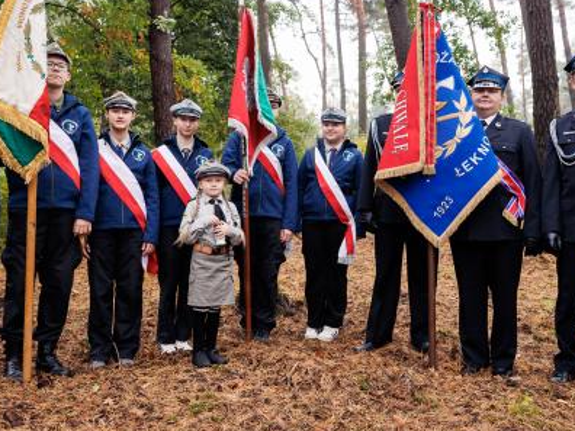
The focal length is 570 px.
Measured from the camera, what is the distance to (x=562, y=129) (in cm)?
427

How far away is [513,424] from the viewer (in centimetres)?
344

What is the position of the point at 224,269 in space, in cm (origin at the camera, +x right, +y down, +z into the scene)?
(-52, 44, 481)

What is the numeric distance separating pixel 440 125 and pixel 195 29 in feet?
35.9

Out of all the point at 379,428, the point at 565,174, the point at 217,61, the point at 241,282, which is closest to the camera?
the point at 379,428

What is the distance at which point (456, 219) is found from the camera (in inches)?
172

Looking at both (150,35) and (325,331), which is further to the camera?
(150,35)

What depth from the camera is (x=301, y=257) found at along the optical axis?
1088 cm

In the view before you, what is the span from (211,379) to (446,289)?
4.46 m

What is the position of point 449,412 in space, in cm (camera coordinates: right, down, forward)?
(104, 127, 366)

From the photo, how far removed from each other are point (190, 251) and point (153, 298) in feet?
9.54

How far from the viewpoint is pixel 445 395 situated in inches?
156

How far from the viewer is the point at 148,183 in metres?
5.16

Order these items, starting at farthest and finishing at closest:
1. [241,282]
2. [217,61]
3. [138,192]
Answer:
1. [217,61]
2. [241,282]
3. [138,192]

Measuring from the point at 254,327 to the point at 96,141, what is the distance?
2.29 m

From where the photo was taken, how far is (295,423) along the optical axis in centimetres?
358

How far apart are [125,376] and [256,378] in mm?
1043

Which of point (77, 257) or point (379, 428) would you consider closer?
point (379, 428)

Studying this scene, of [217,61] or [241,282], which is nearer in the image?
[241,282]

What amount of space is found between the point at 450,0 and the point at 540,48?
4390 millimetres

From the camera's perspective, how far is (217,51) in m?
14.5

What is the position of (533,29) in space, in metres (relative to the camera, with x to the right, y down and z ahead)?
(3.77, -2.85, 8.45)

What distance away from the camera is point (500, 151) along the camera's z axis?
4.51 metres
